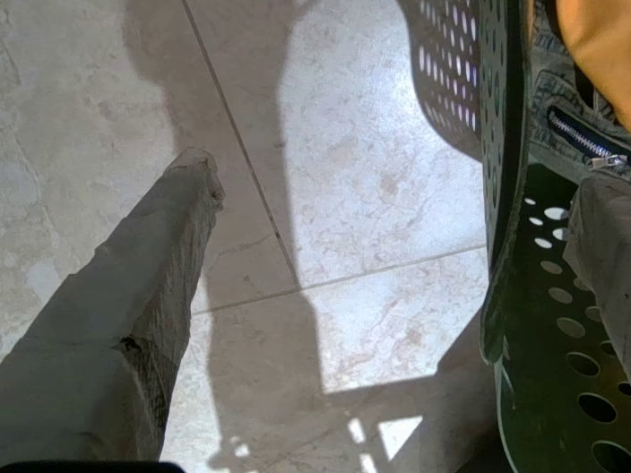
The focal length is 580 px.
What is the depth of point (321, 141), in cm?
51.6
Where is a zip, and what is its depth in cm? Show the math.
Location: (604, 154)
Opposite edges: (549, 124), (620, 165)
Apparent span = sqrt((620 - 549)^2 + (165 - 124)^2) = 82 px
Physical span: about 5.7 cm
Depth = focal length * physical span / apparent span = 580 * 5.7 / 82 = 40.3 cm
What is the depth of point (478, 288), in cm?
57.6
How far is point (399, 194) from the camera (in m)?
0.537
